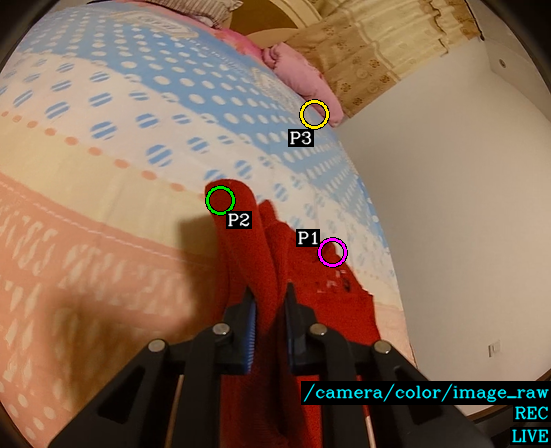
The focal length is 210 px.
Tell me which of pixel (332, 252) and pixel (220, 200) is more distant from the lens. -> Pixel (332, 252)
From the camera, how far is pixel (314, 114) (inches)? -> 35.8 inches
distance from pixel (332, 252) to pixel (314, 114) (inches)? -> 34.0 inches
